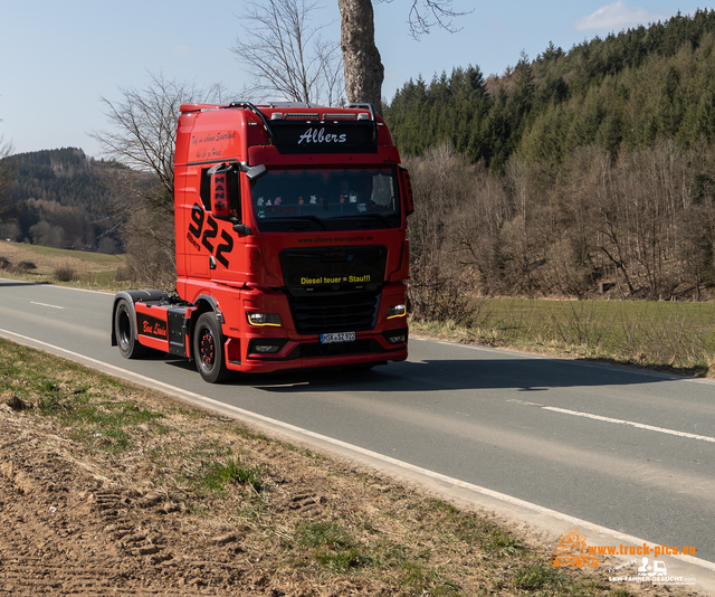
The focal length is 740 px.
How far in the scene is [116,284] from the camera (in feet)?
109

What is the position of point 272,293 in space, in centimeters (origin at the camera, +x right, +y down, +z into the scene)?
(-110, -6, 948)

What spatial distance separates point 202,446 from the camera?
258 inches

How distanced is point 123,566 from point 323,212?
621cm

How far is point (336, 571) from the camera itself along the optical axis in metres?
3.98

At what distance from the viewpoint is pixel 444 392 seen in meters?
9.59

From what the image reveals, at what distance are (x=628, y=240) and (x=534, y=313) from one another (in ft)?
130

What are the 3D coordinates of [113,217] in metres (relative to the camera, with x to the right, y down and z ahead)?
(-8.95, -2.97, 27.03)

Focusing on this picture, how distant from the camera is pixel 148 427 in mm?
7191

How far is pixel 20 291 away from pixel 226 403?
2336 centimetres

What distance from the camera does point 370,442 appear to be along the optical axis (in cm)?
723

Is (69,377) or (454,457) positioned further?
(69,377)

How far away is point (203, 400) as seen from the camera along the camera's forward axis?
934 centimetres

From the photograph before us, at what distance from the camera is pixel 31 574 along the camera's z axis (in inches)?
152

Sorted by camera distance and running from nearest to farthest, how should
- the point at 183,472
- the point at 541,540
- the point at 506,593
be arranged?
the point at 506,593 < the point at 541,540 < the point at 183,472

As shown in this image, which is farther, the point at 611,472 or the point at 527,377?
the point at 527,377

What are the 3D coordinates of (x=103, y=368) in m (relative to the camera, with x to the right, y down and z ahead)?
(-4.06, 1.11, 11.77)

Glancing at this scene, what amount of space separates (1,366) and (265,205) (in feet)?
15.5

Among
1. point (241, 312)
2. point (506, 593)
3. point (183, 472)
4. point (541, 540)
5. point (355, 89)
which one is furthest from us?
point (355, 89)

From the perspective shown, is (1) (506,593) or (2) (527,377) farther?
(2) (527,377)

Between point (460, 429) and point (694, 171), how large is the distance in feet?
198

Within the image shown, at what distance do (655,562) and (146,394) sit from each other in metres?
6.61

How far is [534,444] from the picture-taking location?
23.0ft
